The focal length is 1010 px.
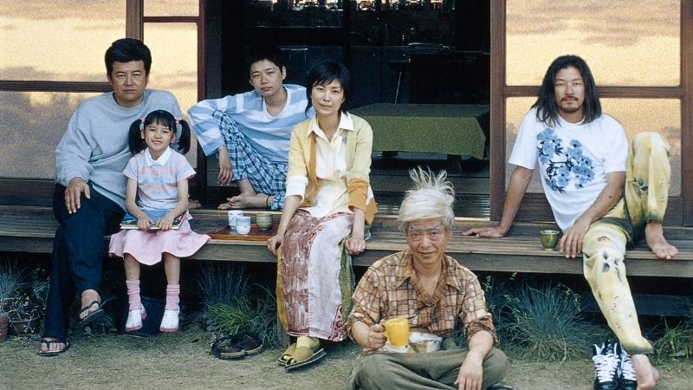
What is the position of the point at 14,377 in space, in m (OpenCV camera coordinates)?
(-1.49, 0.82, 4.54)

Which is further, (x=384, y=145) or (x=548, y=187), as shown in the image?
(x=384, y=145)

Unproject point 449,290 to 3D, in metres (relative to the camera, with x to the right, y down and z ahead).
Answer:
(0.40, 0.37, 3.94)

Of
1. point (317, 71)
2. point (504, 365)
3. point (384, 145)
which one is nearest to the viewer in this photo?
point (504, 365)

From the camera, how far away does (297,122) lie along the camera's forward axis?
5.82 metres

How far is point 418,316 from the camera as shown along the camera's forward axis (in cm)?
397

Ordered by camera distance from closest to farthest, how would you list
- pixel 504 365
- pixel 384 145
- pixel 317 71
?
pixel 504 365 < pixel 317 71 < pixel 384 145

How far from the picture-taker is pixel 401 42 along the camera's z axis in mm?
12164

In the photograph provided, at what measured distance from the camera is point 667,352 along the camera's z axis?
4742 millimetres

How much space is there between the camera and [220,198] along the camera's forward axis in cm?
644

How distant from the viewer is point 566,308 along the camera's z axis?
4.82 meters

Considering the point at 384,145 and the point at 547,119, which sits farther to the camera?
the point at 384,145

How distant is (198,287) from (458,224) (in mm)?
1462

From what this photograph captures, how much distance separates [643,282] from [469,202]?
1594 mm

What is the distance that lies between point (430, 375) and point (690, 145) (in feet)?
7.14

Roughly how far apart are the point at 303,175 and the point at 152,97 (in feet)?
3.42

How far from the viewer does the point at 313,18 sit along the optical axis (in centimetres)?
1191

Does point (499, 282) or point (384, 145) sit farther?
point (384, 145)

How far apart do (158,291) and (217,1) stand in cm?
499

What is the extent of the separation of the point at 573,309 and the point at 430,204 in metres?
1.50

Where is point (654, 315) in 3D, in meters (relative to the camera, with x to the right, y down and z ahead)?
(1.53, 0.60, 5.03)

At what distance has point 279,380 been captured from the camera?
446cm

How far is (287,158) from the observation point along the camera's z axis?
5.91 m
